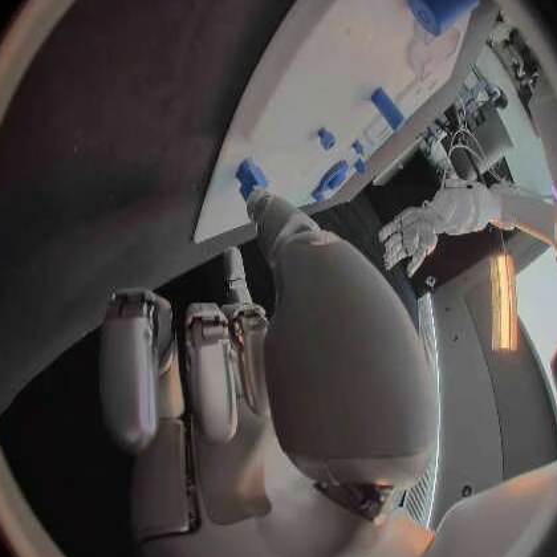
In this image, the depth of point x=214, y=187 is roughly 0.135 m.
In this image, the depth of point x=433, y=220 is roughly 0.316 m.
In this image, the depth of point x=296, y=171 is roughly 0.207 m.
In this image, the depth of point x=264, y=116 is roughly 0.102 m.
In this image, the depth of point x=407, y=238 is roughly 0.347 m.
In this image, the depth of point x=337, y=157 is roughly 0.246 m.
